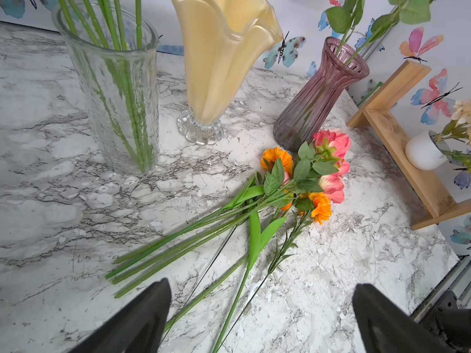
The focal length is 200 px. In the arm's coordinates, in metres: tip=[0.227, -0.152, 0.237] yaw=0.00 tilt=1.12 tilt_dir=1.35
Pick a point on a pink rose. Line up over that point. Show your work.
Pink rose: pixel (332, 184)
Spot straight below the gripper: (193, 313)
Offset right in the image ~ 0.216 m
Offset up in the image ~ 0.200 m
Image right, in the arm's axes = (cos(yaw), sin(yaw)) = (cos(0.00), sin(0.00)) = (1.000, 0.000)
Image up, in the arm's axes = (-sin(yaw), cos(yaw)) = (0.000, 1.000)
Move = offset right * image right + offset up * image up = 0.216 * (1.000, 0.000) + 0.200 * (0.000, 1.000) = (0.216, 0.200) m
Target = tip + move = (0.227, -0.152) + (0.216, 0.200) = (0.443, 0.048) m
Length of the move = sqrt(0.216**2 + 0.200**2) = 0.294 m
Lined up before moving (within 0.02 m)? 0.294 >= 0.02, so no
